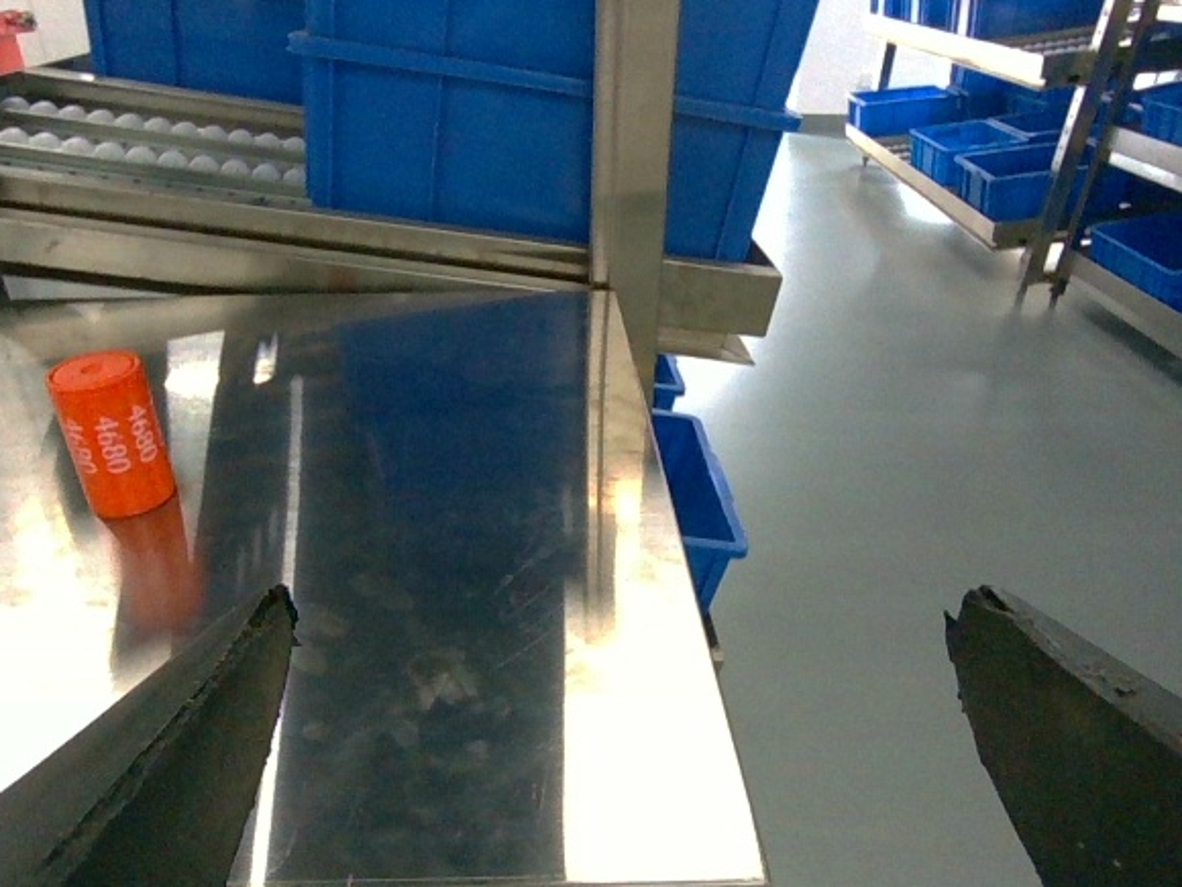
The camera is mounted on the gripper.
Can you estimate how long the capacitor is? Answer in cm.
9.4

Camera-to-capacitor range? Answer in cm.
43.6

